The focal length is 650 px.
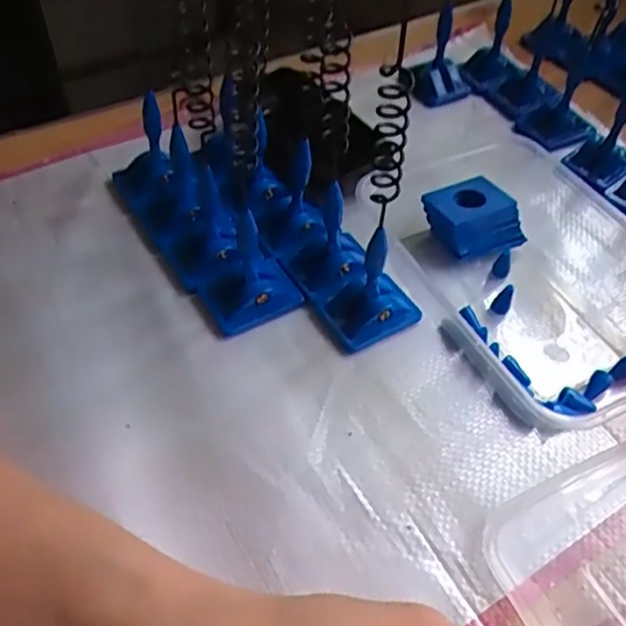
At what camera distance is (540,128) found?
0.44m

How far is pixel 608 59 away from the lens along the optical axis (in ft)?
1.62

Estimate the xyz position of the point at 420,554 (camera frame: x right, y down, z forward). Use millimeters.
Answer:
(42, 93, 252)

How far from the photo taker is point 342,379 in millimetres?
307

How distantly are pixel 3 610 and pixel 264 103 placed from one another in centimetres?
33.6

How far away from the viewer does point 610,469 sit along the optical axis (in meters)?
0.28

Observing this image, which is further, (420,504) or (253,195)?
(253,195)

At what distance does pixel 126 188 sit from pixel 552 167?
0.27 metres

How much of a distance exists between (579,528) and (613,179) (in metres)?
0.24

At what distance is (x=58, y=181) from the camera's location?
15.61 inches

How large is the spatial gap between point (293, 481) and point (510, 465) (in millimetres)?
93

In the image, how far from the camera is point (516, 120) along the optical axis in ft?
1.50

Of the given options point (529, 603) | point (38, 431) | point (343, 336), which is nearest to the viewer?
point (529, 603)

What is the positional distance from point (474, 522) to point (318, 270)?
14.5cm

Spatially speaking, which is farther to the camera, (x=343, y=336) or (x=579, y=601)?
(x=343, y=336)

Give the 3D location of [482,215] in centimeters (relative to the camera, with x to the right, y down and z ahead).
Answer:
(9.2, -5.3, 35.5)

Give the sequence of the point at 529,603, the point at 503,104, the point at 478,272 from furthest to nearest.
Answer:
the point at 503,104 → the point at 478,272 → the point at 529,603

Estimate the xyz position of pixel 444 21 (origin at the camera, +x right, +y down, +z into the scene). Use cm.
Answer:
(8.9, -19.8, 44.4)

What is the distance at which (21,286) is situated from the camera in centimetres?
32.8

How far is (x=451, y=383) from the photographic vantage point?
0.31 metres

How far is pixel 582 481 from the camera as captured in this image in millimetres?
275

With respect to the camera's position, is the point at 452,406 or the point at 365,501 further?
the point at 452,406

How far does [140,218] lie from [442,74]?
0.25m
